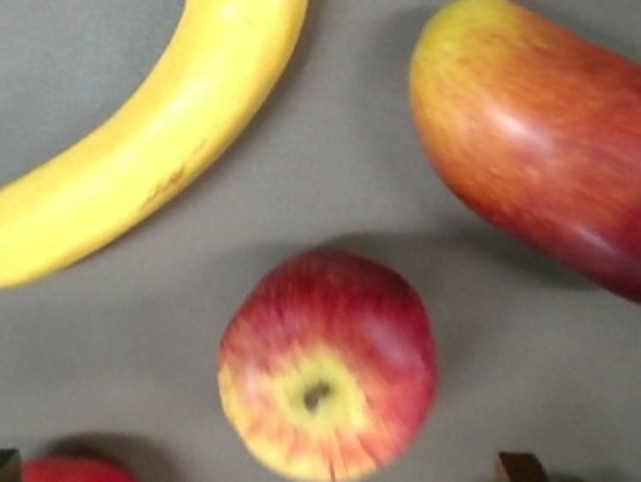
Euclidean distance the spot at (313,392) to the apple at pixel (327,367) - 1 cm
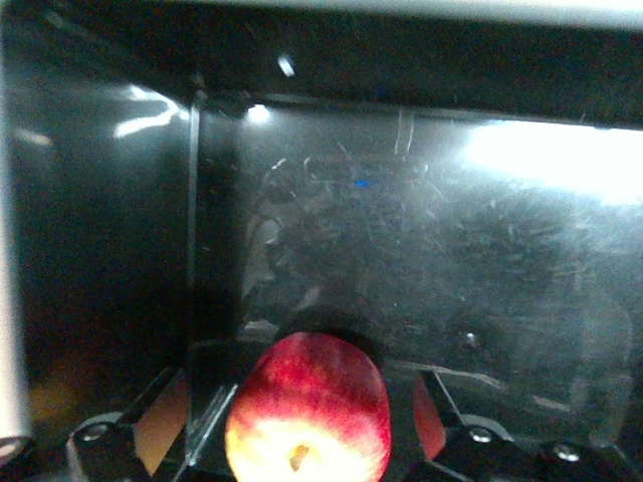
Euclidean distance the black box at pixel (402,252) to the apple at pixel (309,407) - 8 cm
